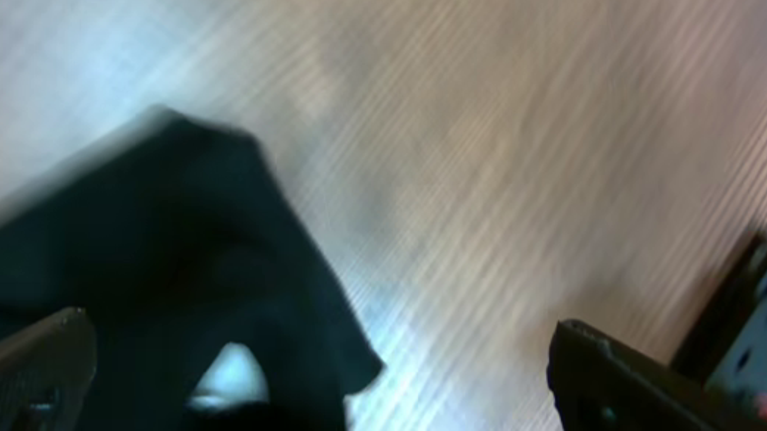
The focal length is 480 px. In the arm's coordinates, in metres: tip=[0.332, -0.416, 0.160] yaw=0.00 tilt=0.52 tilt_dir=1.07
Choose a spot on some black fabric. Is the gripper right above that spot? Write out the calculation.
Black fabric: pixel (168, 244)
Spot straight below the gripper: (241, 229)
Gap right in the picture ≈ -0.035 m
Gap up in the picture ≈ -0.006 m
Picture right, in the arm's axes = (cos(yaw), sin(yaw)) = (cos(0.00), sin(0.00)) = (1.000, 0.000)
Picture up, in the arm's axes = (-sin(yaw), cos(yaw)) = (0.000, 1.000)
Move = gap right × picture right + gap up × picture up = -0.035 × (1.000, 0.000) + (-0.006) × (0.000, 1.000) = (-0.035, -0.006) m
Goal = tip + move = (0.332, -0.416) + (-0.035, -0.006) = (0.297, -0.422) m
Distance to move = √((-0.035)² + (-0.006)²) = 0.036 m
Lined up (within 0.02 m)? 0.036 ≥ 0.02, so no
